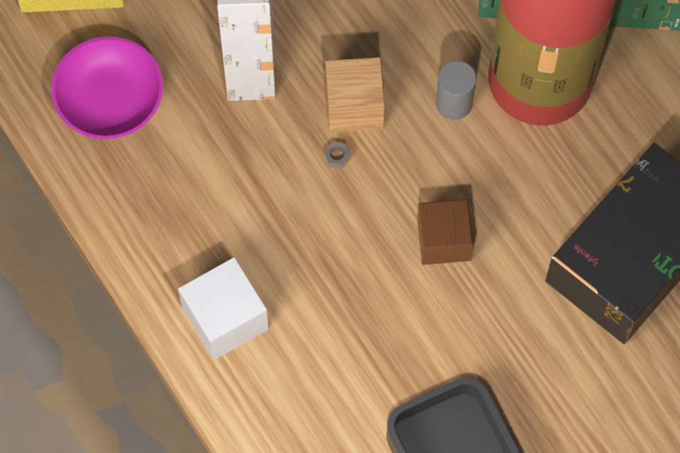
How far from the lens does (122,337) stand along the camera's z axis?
2.529 metres

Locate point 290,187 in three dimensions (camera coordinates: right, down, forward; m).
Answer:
(-0.041, -0.032, 1.887)

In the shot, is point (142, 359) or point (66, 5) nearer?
point (66, 5)

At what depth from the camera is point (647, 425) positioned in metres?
1.819

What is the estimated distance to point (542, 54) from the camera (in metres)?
1.776

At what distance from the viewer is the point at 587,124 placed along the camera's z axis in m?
1.907

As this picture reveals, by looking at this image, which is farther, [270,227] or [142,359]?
[142,359]

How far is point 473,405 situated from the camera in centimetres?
182.1

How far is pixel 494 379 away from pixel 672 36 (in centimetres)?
33.9

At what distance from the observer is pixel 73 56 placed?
1906 mm

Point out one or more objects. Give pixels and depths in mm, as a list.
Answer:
- cylinder (455, 90): 1860 mm

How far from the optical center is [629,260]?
1.802m

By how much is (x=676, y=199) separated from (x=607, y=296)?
100 millimetres

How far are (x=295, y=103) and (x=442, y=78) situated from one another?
0.131 m

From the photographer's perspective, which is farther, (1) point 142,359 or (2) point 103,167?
(1) point 142,359

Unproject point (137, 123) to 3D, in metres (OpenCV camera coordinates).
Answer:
(-0.167, -0.085, 1.893)

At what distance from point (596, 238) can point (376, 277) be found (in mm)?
183

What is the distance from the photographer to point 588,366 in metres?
1.836
